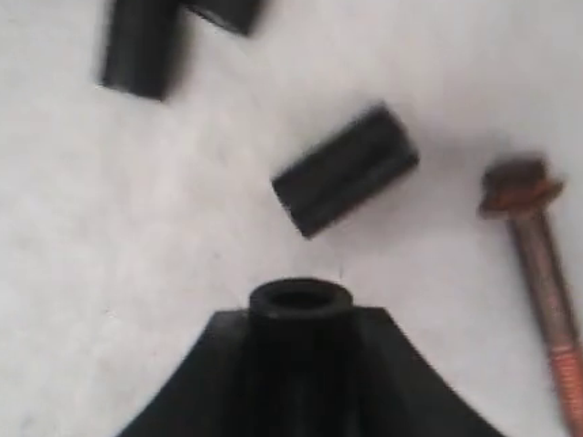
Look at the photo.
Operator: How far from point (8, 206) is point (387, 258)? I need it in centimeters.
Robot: 8.1
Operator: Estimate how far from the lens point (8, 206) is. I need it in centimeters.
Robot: 14.5
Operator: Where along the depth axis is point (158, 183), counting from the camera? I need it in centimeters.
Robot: 14.1
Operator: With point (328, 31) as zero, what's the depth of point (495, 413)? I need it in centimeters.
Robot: 2.3
